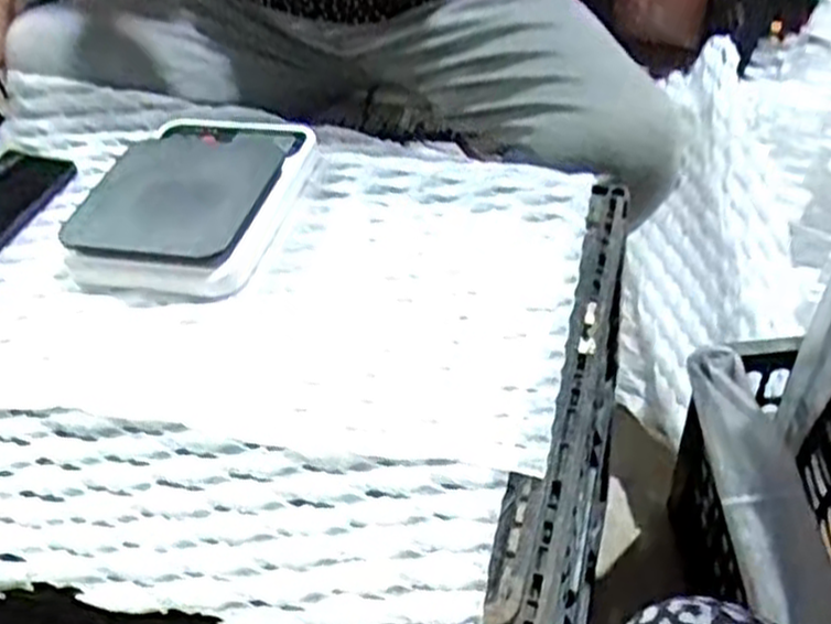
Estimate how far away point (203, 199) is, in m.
0.681
